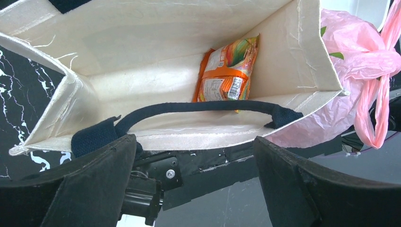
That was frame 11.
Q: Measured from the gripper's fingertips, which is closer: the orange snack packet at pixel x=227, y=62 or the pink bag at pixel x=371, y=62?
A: The orange snack packet.
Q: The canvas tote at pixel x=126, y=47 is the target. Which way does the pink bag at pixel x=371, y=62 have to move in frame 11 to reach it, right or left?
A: Left.
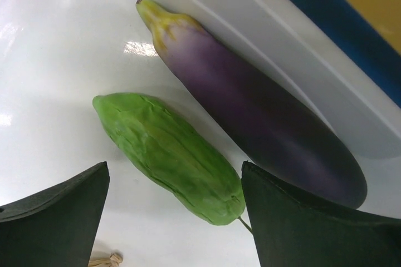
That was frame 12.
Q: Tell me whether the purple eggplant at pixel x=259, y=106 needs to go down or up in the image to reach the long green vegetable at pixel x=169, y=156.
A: Down.
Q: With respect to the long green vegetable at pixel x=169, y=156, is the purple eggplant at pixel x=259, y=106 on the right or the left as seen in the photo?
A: Right.
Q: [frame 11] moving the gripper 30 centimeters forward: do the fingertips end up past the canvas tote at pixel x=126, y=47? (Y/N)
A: Y.
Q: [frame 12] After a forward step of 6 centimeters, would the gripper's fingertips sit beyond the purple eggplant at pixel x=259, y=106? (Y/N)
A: Y.
